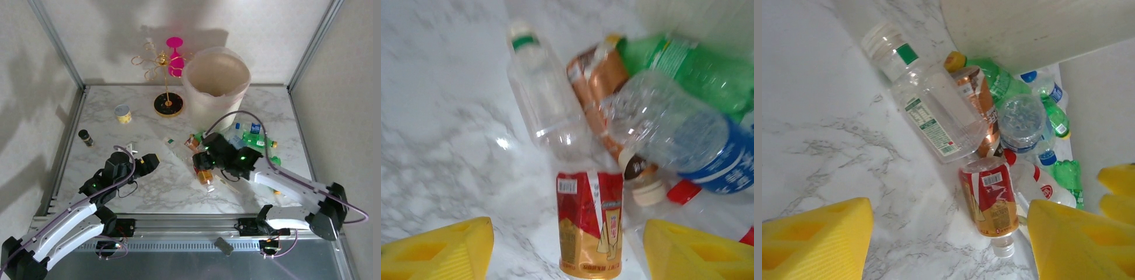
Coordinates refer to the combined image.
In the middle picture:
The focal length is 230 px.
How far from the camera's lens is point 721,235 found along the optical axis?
22.5 cm

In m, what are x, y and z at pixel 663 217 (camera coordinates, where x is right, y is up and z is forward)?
(0.101, -0.078, 0.237)

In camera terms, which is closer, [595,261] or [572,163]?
[595,261]

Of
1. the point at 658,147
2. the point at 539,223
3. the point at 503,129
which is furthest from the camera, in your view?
the point at 503,129

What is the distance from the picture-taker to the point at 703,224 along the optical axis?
0.755 ft

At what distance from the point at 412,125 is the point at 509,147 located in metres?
0.150

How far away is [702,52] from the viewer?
0.689ft

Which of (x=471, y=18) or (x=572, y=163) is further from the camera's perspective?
(x=471, y=18)

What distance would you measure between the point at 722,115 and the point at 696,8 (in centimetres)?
9.6

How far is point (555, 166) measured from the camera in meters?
0.270

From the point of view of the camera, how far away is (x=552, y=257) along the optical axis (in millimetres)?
249

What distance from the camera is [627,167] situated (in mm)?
222

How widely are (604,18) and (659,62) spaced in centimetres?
12.7

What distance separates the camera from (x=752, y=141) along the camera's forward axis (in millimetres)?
177

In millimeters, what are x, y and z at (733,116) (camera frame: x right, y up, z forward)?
(155, 24, 212)

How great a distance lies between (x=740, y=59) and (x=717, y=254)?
0.208 meters

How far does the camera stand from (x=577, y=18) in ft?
1.008
